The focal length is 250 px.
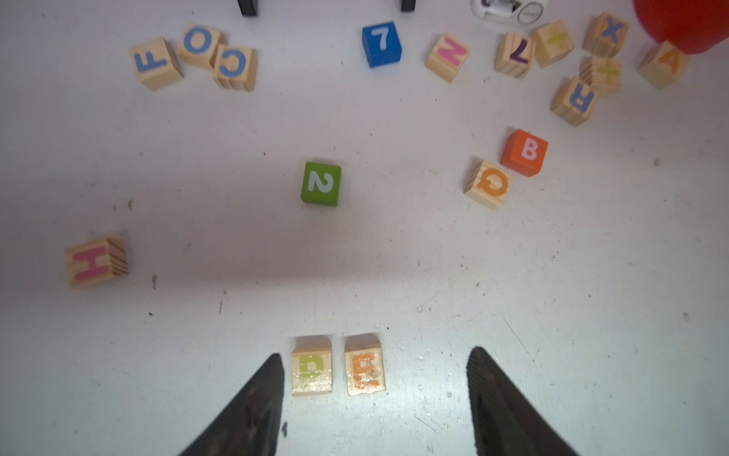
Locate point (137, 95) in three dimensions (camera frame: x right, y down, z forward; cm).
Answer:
(-20.0, -10.5, 22.3)

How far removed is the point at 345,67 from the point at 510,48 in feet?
0.512

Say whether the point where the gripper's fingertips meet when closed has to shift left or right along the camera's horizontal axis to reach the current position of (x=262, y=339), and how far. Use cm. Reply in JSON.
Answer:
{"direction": "left", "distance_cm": 8.2}

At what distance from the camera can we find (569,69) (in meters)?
0.257

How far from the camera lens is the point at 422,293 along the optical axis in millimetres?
218

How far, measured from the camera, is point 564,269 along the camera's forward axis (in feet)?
0.751

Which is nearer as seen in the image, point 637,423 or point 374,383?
point 374,383

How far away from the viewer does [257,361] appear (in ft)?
0.664

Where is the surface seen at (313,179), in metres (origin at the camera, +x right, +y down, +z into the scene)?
(-0.042, -0.034, 0.209)

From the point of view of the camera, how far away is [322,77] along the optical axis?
23.8 centimetres

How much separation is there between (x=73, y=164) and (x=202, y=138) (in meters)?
0.105

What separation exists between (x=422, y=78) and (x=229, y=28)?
0.187m

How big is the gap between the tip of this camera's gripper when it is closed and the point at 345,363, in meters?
0.111

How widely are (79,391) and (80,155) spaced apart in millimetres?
175

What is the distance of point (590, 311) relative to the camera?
0.740 ft

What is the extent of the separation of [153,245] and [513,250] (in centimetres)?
30.7

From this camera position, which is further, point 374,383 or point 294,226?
point 294,226

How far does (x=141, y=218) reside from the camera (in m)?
0.210

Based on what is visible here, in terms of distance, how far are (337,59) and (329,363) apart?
0.249 metres

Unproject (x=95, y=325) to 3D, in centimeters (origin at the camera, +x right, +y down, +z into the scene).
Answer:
(-21.0, 7.4, 19.8)

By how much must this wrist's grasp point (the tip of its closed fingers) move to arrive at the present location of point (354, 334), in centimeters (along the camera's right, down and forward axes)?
(-0.8, 3.5, 11.5)

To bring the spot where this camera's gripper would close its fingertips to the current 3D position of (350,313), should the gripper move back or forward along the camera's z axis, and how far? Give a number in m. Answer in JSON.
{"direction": "forward", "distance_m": 0.116}

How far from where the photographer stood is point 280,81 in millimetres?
234

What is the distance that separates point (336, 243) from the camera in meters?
0.219

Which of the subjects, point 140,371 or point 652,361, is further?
point 652,361
